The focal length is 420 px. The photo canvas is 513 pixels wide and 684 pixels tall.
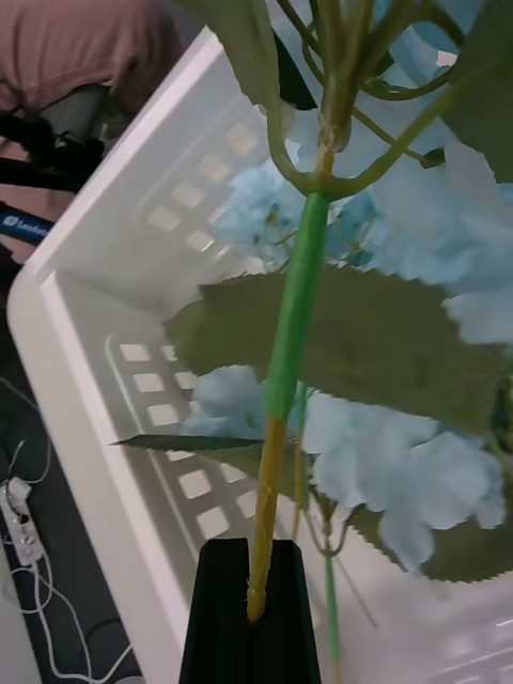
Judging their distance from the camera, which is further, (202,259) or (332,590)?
(202,259)

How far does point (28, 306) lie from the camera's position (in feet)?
0.991

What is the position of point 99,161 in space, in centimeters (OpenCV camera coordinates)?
(-22.0, -25.8, 59.5)

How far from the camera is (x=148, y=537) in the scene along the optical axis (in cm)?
22.9

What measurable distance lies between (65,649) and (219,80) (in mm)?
512

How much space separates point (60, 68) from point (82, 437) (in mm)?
952

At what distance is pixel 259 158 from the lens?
286 mm

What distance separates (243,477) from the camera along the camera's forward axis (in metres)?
0.304

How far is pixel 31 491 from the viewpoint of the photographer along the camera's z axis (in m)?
0.458

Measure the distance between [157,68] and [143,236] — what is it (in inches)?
36.92

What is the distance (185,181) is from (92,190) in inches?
2.32

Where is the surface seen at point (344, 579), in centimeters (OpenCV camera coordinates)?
(6.0, 15.8, 27.6)

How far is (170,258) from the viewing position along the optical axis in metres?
0.324

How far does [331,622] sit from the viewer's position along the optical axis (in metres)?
0.274

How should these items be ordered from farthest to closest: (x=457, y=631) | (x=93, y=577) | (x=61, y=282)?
(x=93, y=577), (x=61, y=282), (x=457, y=631)

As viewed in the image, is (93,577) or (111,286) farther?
(93,577)

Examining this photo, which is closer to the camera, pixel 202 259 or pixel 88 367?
pixel 88 367

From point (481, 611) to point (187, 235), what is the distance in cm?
30.2

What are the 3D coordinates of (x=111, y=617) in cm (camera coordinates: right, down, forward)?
(-13.1, 25.3, 38.1)

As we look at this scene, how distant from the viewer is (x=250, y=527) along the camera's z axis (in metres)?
0.279

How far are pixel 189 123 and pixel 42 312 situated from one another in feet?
0.531

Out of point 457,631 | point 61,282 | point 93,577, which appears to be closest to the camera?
point 457,631

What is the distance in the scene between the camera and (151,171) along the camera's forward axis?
0.260 m
